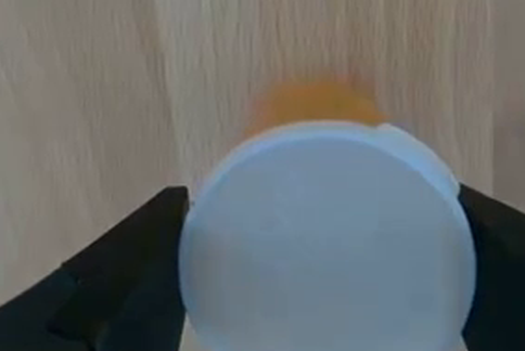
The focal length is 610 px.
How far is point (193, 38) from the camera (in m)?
0.163
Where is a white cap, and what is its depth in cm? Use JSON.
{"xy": [327, 246], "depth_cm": 8.8}
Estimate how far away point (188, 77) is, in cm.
16.6
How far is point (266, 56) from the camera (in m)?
0.163
